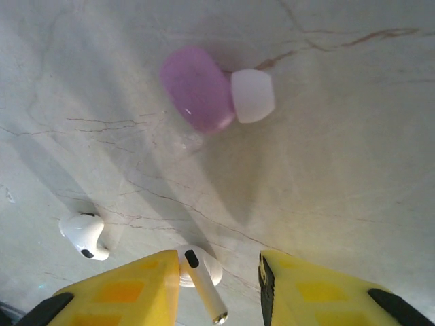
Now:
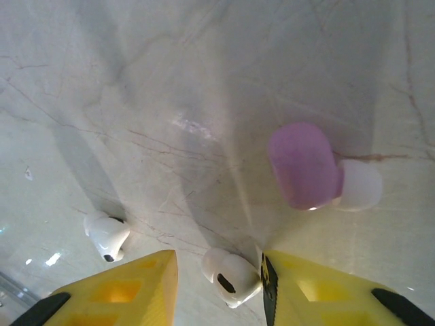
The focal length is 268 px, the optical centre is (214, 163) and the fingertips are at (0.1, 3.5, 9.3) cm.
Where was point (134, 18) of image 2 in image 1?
[33, 4]
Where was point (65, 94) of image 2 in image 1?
[10, 102]
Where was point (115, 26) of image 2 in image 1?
[22, 20]
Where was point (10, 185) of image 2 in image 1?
[1, 215]
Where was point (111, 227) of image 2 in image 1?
[82, 221]
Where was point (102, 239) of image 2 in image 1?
[76, 235]
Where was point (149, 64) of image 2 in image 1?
[61, 45]
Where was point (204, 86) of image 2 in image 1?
[108, 49]
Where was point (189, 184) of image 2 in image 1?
[133, 155]
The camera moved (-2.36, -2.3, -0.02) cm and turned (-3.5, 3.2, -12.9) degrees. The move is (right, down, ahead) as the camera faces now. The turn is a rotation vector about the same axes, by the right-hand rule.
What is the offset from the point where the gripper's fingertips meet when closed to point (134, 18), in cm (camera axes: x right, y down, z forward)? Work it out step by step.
In image 1: (33, 4)
Lens distortion: small
Corrected for the turn = (33, 4) rotated by (3.5, -3.2, 12.9) degrees = (48, -68)
Parallax in x = 48 − 134 = -86 px
Pixels from centre = 48 − 214 = -166 px
Depth = (focal length × move right − pixels from centre × move ahead) ÷ parallax = (268 × (-2.36) − (-166) × (-0.02)) ÷ (-86) = (-632.48 − 3.32) ÷ (-86) = -635.8 ÷ (-86) = 7.4 cm
Right of the camera = (x − centre x) × depth ÷ focal length = (134 − 214) × 7.4 ÷ 268 = -2.2 cm
Down from the camera = (y − centre y) × depth ÷ focal length = (18 − 163) × 7.4 ÷ 268 = -4.0 cm
Offset = (right, down, depth) − fingertips = (-2.2, -4.0, 7.4) − (0.1, 3.5, 9.3) = (-2.3, -7.5, -1.9) cm
Between the fingers? no
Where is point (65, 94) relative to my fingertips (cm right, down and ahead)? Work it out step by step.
In image 1: (10, 102)
Lens distortion: small
Corrected for the turn = (10, 102) rotated by (3.5, -3.2, 12.9) degrees = (3, 32)
Parallax in x = 3 − 65 = -62 px
Pixels from centre = 3 − 214 = -211 px
Depth = (focal length × move right − pixels from centre × move ahead) ÷ parallax = (268 × (-2.36) − (-211) × (-0.02)) ÷ (-62) = (-632.48 − 4.22) ÷ (-62) = -636.7 ÷ (-62) = 10.3 cm
Right of the camera = (x − centre x) × depth ÷ focal length = (65 − 214) × 10.3 ÷ 268 = -5.7 cm
Down from the camera = (y − centre y) × depth ÷ focal length = (94 − 163) × 10.3 ÷ 268 = -2.7 cm
Offset = (right, down, depth) − fingertips = (-5.7, -2.7, 10.3) − (0.1, 3.5, 9.3) = (-5.8, -6.2, 1.0) cm
Between the fingers? no
